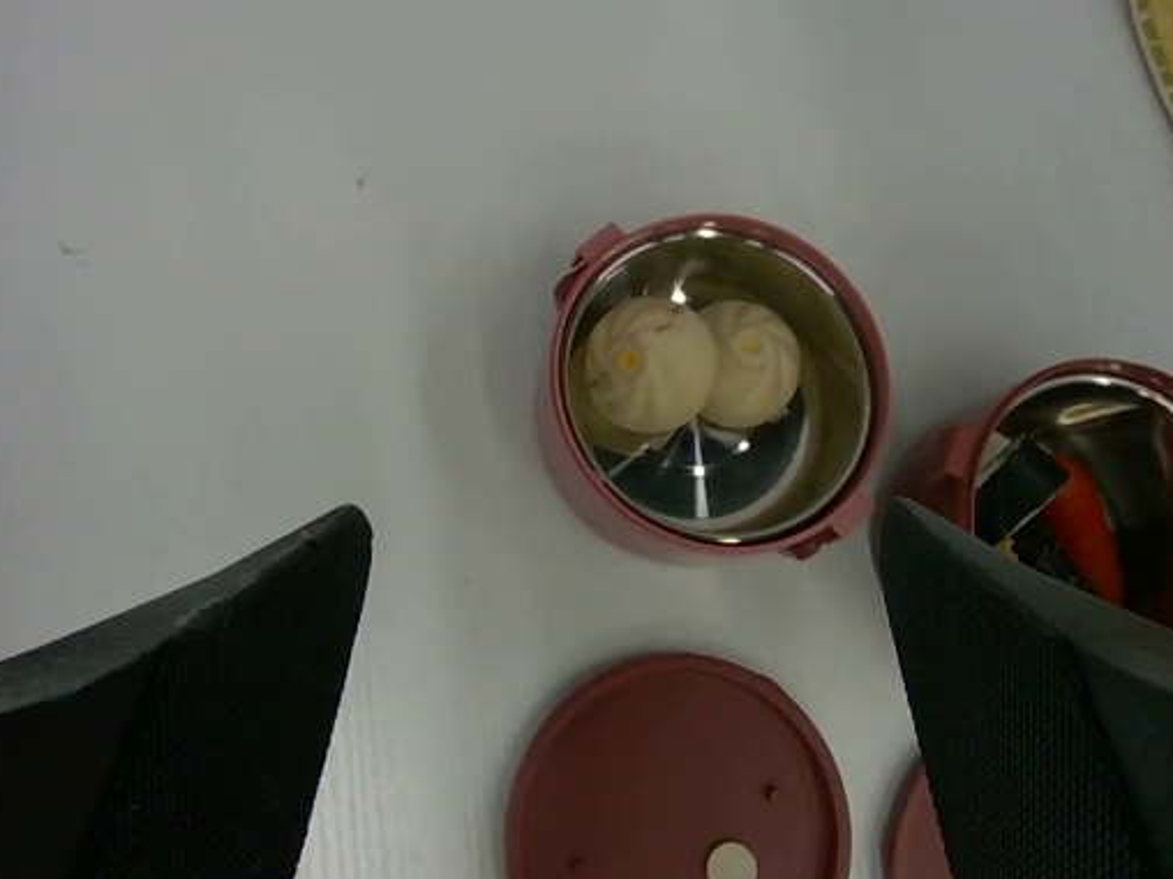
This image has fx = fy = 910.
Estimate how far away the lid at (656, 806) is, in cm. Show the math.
Actual span ~ 14.2 cm
Edges: (511, 806), (846, 806)
Span in the image = 846 - 511 = 335 px
Distance = focal length * actual span / span in the image = 910 * 14.2 / 335 = 38.6 cm
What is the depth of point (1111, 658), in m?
0.082
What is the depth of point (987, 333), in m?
0.470
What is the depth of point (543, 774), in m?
0.377
